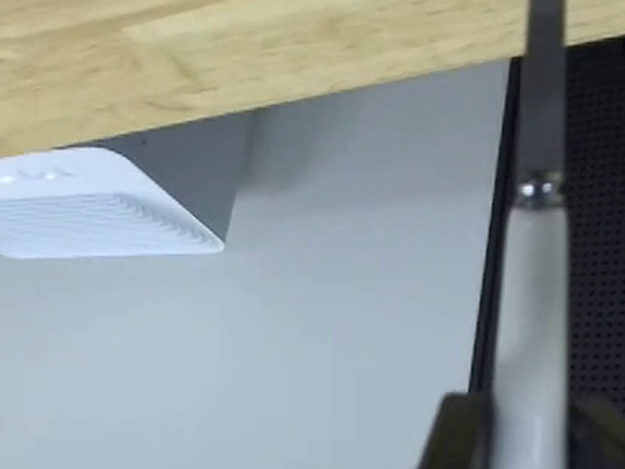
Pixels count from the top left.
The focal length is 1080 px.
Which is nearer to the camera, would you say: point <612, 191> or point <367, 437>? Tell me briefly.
Looking at point <612, 191> and point <367, 437>, what sits nearer the lens is point <612, 191>.
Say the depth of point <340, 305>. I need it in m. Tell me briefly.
Along the camera's viewing axis, point <340, 305> is 1.186 metres out.
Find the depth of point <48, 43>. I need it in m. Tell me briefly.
Looking through the camera, point <48, 43> is about 0.489 metres away.
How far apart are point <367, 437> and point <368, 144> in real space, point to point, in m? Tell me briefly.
The segment joining point <367, 437> and point <368, 144> has a length of 0.332 metres.
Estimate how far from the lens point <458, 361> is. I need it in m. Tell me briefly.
Point <458, 361> lies at roughly 1.089 metres from the camera.
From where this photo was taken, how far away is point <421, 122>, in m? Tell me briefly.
Point <421, 122> is at a depth of 1.203 metres.
